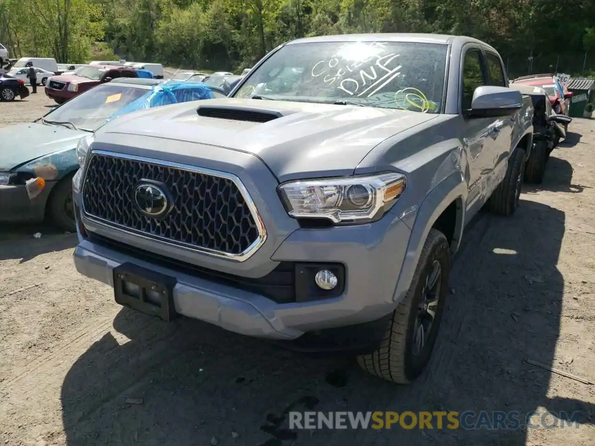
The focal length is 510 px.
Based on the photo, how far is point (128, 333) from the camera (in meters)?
3.40

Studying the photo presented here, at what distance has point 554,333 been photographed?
3531 mm

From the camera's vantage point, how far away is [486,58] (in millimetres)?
4457

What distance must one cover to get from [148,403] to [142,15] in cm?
8464

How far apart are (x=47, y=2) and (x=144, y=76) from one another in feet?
117

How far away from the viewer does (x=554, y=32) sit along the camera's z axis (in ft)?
137

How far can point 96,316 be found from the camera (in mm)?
3605

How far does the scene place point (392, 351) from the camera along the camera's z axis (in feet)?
8.55

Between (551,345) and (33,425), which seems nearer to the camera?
(33,425)

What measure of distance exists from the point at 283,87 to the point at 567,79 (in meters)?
19.3

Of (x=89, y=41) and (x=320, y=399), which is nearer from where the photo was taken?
(x=320, y=399)

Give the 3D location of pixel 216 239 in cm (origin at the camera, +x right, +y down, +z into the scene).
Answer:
(-36, 7, 229)

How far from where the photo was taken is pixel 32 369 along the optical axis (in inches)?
118

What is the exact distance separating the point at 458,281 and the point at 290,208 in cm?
258

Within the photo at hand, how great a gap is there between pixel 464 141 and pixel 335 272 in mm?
1571

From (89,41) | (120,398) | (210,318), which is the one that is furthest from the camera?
(89,41)

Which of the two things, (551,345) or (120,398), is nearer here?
(120,398)

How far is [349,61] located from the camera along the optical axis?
3.62 meters

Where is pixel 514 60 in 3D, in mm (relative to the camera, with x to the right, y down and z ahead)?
(18300, -13681, 42844)

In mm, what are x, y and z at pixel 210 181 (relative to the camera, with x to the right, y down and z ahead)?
(-390, -186, 2275)

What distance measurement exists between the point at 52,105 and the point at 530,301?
20.9 meters

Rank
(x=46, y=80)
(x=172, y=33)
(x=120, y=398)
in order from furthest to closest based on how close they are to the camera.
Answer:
1. (x=172, y=33)
2. (x=46, y=80)
3. (x=120, y=398)

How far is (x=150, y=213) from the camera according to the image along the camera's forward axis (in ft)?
7.99
